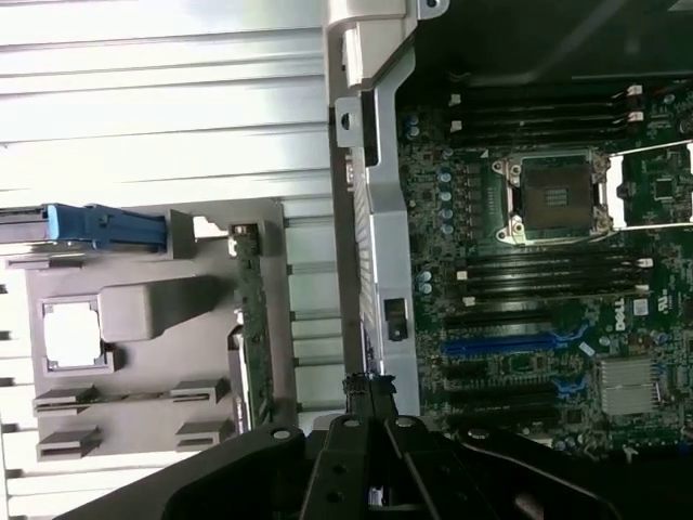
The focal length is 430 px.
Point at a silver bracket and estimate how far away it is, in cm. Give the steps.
Pixel: (348, 107)
Opposite edges: (347, 97), (350, 146)
Apparent size = sqrt((350 - 347)**2 + (146 - 97)**2) = 49 px
Real size ~ 2.4 cm
Distance = focal length * real size / apparent size = 430 * 2.4 / 49 = 21.1 cm
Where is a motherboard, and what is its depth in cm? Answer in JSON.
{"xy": [547, 194], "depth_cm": 34.5}
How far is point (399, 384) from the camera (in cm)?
19.7
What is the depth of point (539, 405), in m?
0.35
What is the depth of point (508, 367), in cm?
35.0
